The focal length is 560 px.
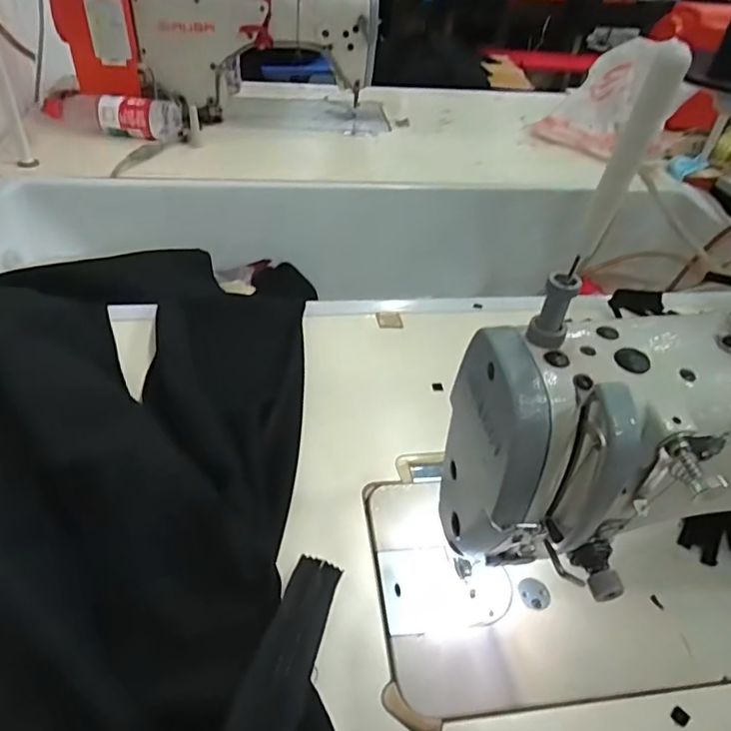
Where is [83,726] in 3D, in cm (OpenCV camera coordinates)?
(-14.6, 18.7, 28.8)

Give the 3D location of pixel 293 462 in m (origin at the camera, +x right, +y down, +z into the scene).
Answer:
(-0.062, 0.084, 0.481)

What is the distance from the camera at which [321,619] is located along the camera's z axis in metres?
0.344

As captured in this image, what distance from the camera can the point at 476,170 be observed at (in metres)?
0.999

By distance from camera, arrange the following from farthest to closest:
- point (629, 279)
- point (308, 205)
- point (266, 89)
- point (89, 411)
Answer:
point (266, 89) → point (629, 279) → point (308, 205) → point (89, 411)

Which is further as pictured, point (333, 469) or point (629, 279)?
point (629, 279)

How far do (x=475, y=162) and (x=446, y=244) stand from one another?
7.52 inches

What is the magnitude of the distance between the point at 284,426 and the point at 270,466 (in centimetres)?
5.0

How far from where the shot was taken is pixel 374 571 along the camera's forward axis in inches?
16.58

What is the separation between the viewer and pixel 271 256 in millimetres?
945

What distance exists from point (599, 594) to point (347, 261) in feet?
2.546

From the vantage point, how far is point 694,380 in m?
0.264

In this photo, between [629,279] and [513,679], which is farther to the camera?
[629,279]

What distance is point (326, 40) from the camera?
1014 mm

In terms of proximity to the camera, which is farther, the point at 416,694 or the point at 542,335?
the point at 416,694

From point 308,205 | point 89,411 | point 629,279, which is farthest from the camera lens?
point 629,279

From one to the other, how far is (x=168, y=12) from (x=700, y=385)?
1030 mm

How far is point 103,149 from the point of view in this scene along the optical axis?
97.6cm

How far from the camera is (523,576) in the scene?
42.4cm

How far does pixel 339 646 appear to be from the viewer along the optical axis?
1.225ft

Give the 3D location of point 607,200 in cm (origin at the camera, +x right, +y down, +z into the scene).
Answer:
(9.4, -6.4, 21.5)

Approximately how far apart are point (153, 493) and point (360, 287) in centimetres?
69.3

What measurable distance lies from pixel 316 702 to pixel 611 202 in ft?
0.908
